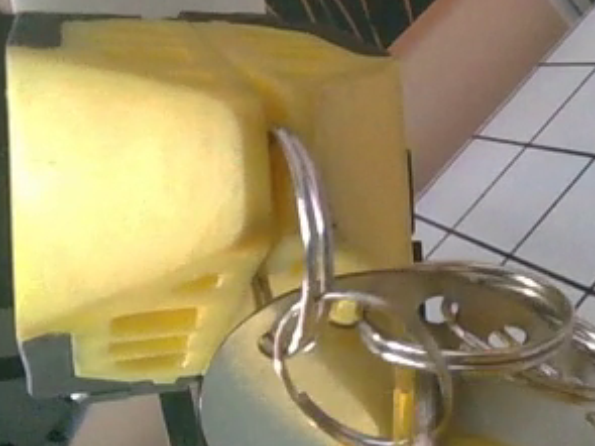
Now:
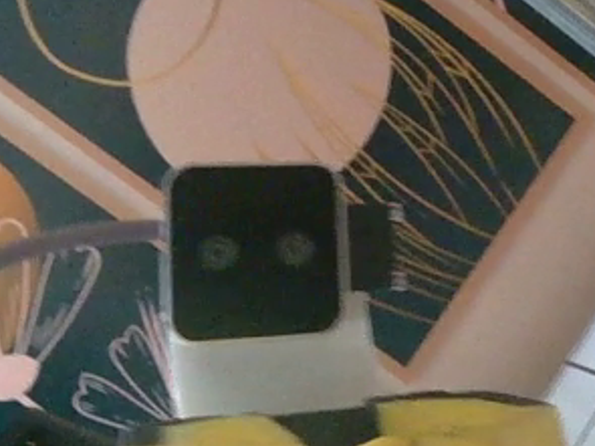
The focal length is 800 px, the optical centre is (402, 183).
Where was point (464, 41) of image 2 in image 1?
out of view
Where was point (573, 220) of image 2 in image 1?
[434, 78]
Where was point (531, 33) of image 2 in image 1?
out of view
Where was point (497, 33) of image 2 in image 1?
out of view
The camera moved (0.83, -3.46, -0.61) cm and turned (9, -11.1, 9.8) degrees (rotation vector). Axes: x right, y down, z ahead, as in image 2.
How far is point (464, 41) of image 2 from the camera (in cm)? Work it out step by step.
Match in image 1: out of view, so can't triangulate
Depth by eye ≈ 80.9 cm
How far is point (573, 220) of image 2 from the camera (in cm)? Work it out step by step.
Match in image 1: (434, 78)
Lens distortion: small
Without the rotation = (434, 78) rotated by (-9, 11.1, -9.8) degrees = (583, 186)
Shift in y = 186 − 220 = -34 px
Pixels from centre = 186 − 183 = 3 px
Depth = (focal length × move down − pixels from centre × move ahead) / shift = (800 × (-3.46) − 3 × (-0.61)) / (-34) = (-2768 − (-1.83)) / (-34) = -2766.17 / (-34) = 81.4 cm
